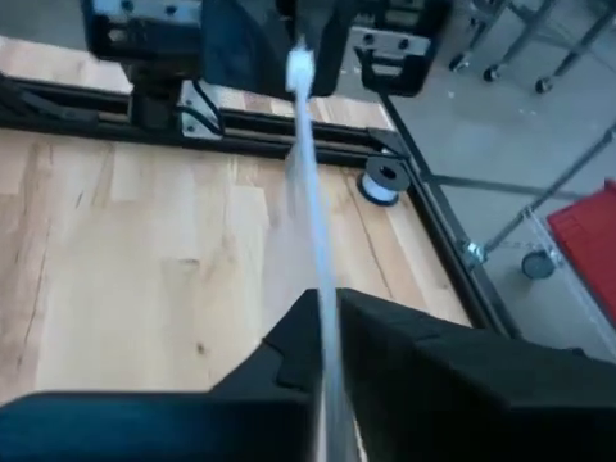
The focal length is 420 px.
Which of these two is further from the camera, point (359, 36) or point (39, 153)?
point (39, 153)

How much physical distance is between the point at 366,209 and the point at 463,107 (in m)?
2.543

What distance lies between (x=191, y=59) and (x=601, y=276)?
136.0 cm

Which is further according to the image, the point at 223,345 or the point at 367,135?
the point at 367,135

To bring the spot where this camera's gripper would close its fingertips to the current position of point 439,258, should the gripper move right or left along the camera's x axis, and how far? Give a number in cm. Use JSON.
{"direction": "right", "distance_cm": 16.9}

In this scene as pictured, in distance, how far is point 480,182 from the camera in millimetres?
2219

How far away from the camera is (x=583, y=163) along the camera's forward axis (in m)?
1.254

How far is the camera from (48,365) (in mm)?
312

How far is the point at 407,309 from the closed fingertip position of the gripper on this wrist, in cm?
2.9

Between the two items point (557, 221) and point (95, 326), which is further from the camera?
point (557, 221)

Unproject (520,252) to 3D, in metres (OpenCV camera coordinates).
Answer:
(0.951, 0.095, 1.905)

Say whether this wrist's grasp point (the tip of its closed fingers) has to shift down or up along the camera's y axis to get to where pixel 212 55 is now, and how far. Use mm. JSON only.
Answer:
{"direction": "up", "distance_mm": 104}

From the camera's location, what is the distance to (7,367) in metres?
0.300

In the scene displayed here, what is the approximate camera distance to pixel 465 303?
1.697 ft

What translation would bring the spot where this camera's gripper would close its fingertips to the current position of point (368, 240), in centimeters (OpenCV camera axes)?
(7.2, -0.7, 42.4)

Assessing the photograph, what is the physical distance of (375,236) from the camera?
543 millimetres

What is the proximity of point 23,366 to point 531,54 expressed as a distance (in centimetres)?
459.2

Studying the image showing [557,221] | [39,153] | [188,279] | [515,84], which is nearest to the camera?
[188,279]

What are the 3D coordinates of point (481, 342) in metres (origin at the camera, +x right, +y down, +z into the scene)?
(0.026, 0.017, 0.063)

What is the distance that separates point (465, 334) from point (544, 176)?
110.76 inches

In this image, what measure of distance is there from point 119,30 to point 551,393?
227 mm

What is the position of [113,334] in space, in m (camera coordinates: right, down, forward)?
(-0.167, 0.088, 0.345)

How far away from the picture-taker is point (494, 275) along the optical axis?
1752 mm

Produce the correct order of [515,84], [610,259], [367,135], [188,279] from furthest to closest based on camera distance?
[515,84], [610,259], [367,135], [188,279]

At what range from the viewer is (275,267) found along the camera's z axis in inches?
17.84

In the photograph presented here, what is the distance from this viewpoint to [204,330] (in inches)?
14.85

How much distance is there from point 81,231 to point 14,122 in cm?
16.5
